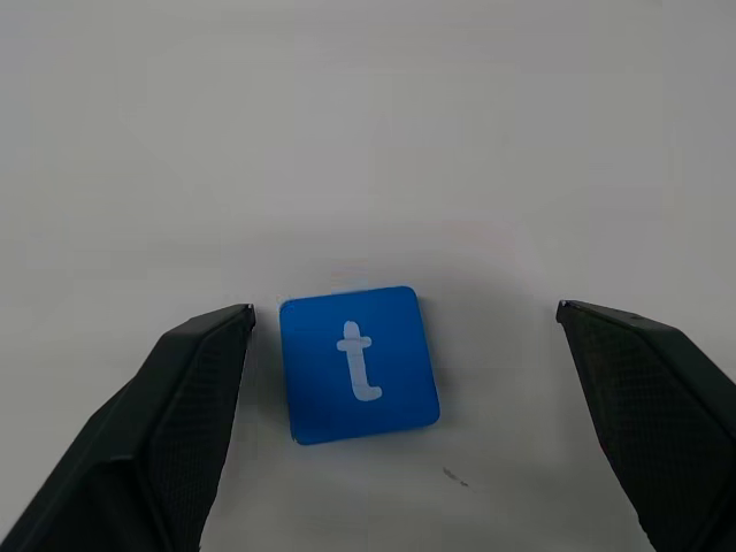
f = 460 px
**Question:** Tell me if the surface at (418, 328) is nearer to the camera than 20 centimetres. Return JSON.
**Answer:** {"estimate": true}

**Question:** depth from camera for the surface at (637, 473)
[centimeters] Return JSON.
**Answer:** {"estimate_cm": 7.2}

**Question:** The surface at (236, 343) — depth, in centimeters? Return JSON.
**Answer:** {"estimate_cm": 8.5}

